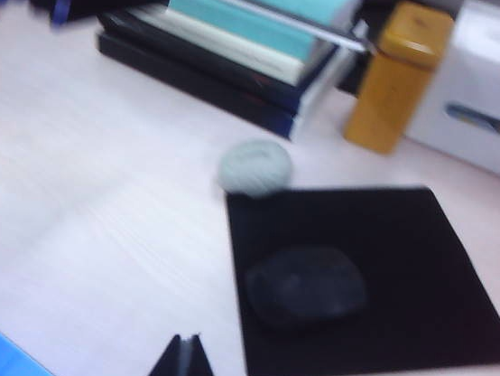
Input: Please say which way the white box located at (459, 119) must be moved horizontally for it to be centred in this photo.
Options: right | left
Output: left
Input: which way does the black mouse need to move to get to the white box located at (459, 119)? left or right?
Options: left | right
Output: right
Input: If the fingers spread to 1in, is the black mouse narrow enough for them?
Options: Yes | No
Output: No
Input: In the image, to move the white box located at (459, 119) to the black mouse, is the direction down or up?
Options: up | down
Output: down
